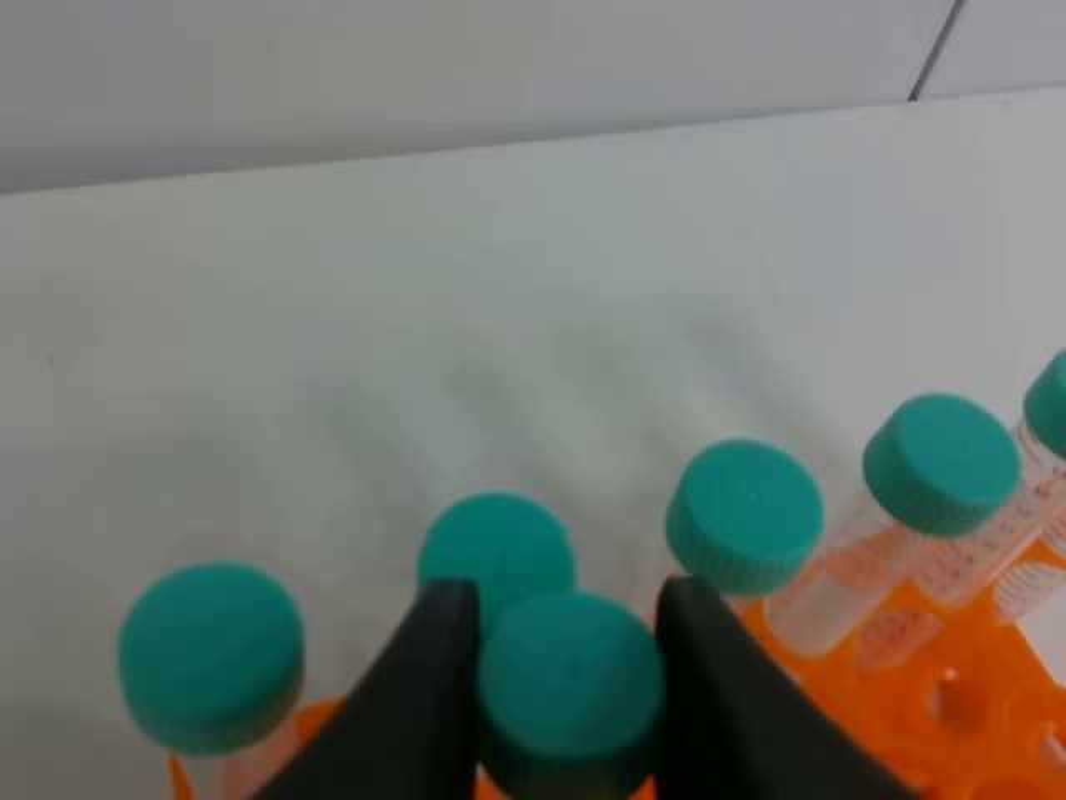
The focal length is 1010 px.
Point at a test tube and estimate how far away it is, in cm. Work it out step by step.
Pixel: (567, 664)
Endpoints: (478, 695), (663, 695)
Apparent span = 663 - 478 = 185 px
Real span ~ 1.9 cm
Distance = focal length * real span / apparent span = 1010 * 1.9 / 185 = 10.4 cm
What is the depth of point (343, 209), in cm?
31.5
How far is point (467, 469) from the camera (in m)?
0.262
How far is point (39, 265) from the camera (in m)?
0.279
